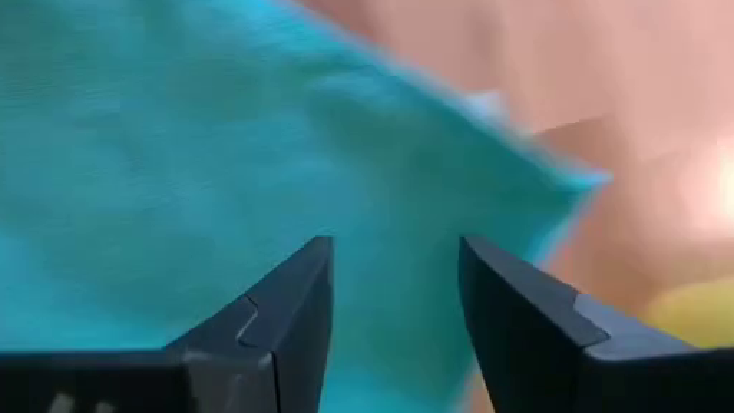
* **TCP advance needed to reach the teal towel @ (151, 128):** 42 mm
* **wrist-cam end effector alignment to the teal towel:** left: 73 mm, then up: 19 mm
